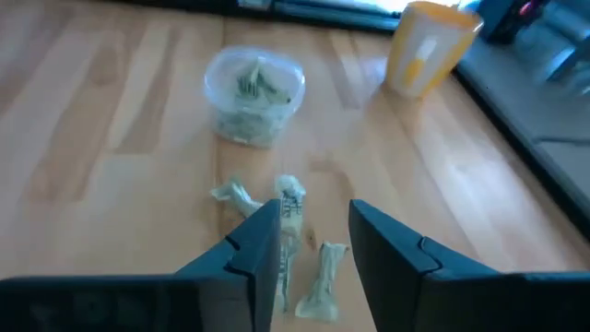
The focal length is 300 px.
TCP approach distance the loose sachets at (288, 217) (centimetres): 11
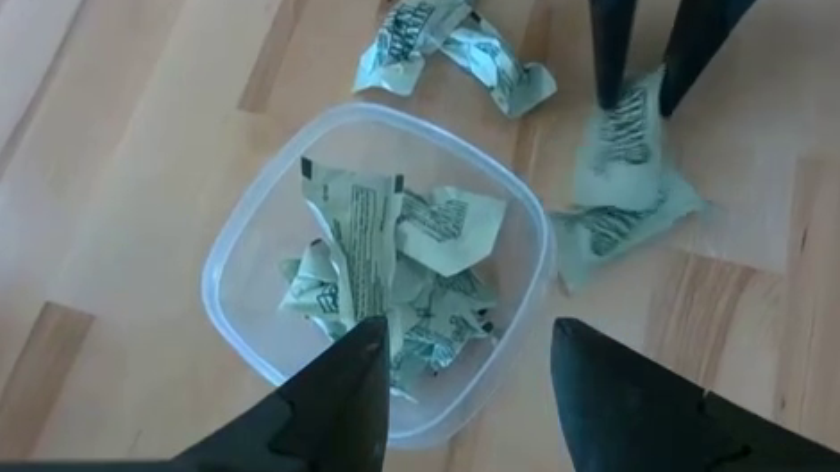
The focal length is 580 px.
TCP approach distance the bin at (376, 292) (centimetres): 5
